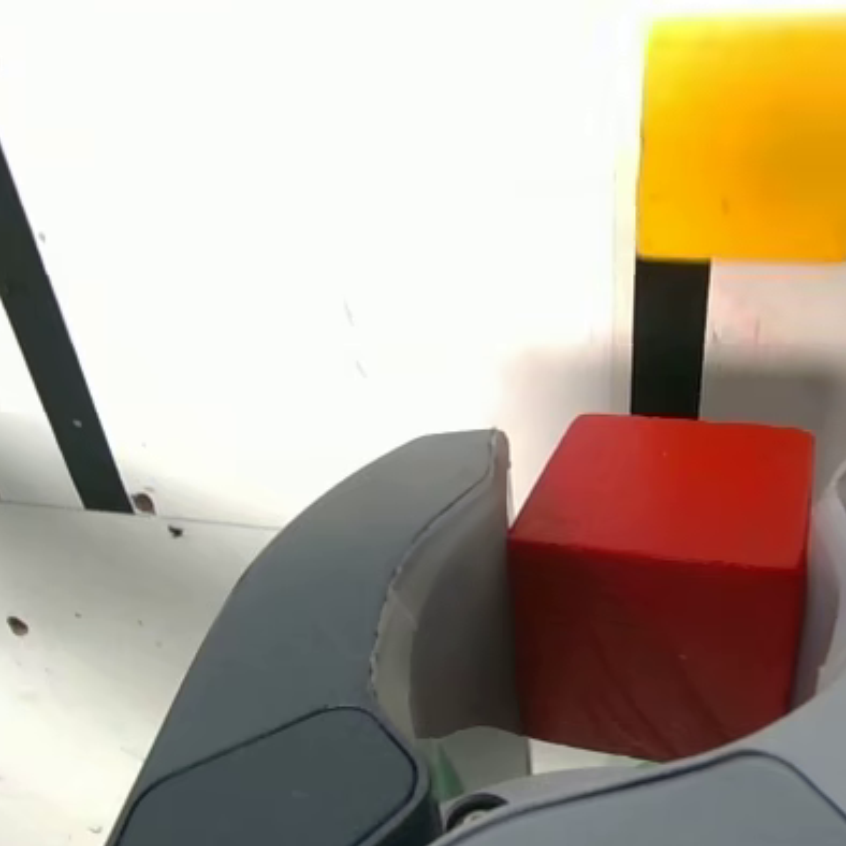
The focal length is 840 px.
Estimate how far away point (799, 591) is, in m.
0.10
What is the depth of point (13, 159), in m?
0.23
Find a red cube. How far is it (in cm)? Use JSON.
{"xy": [660, 527], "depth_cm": 11.3}
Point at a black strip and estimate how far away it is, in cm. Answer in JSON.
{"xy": [671, 288], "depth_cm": 20.7}
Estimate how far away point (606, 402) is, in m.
0.23
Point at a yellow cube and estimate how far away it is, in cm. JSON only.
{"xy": [761, 106], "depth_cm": 14.6}
